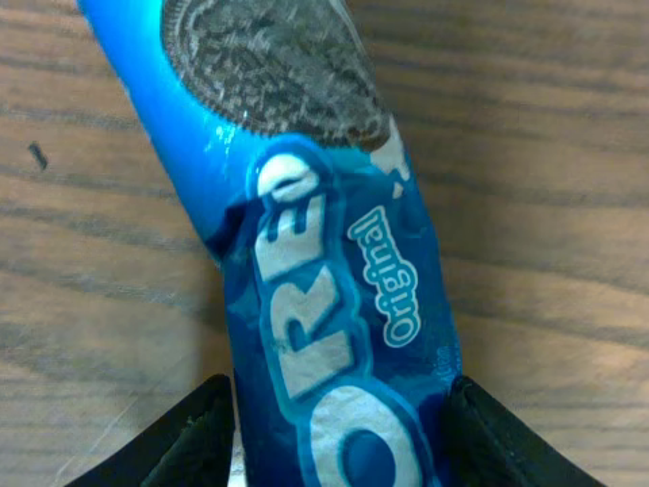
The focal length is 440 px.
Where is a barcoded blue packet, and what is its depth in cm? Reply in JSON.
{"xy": [246, 75], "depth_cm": 7.4}
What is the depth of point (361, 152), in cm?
7.7
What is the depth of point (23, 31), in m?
0.101
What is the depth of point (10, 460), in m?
0.101
